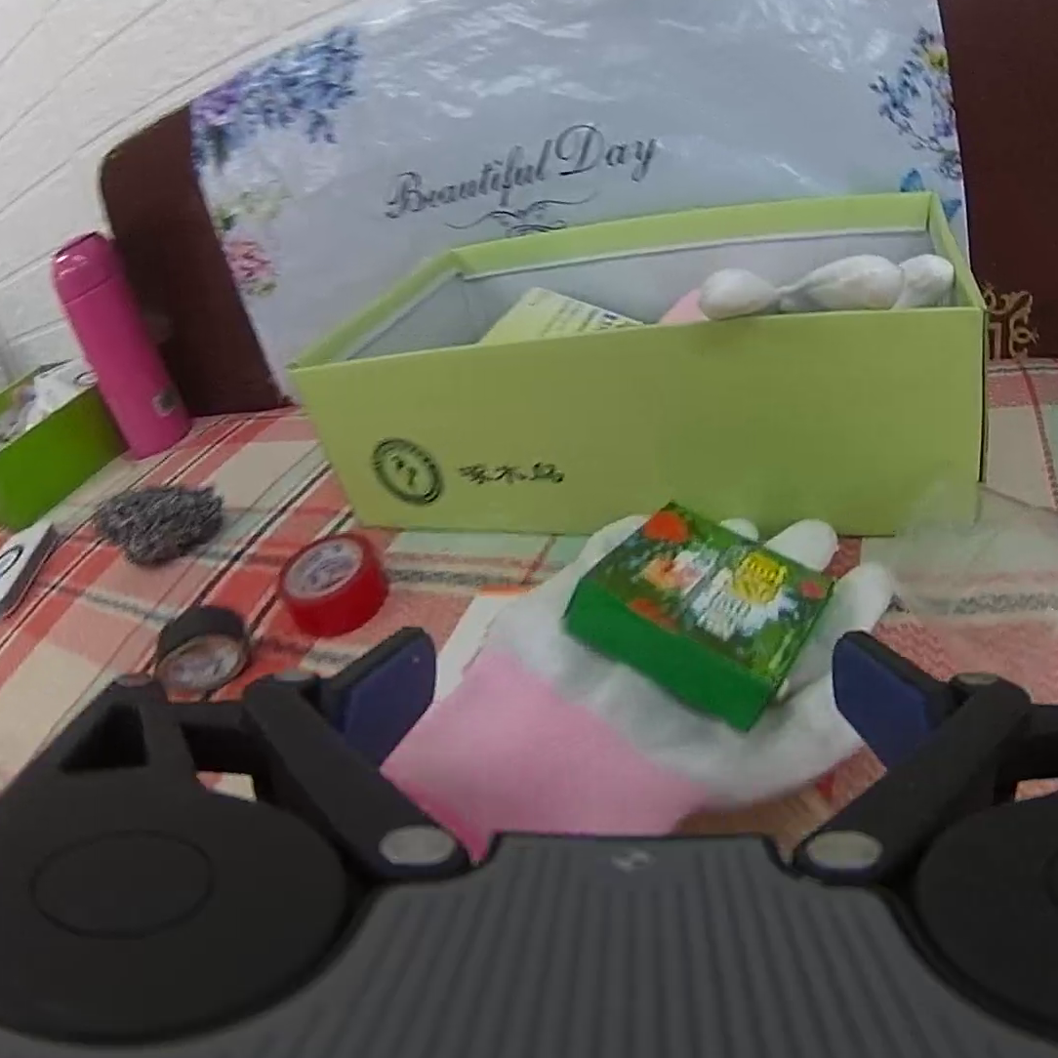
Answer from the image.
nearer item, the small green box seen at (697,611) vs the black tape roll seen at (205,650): the small green box
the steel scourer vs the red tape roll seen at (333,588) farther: the steel scourer
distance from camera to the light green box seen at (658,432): 256 mm
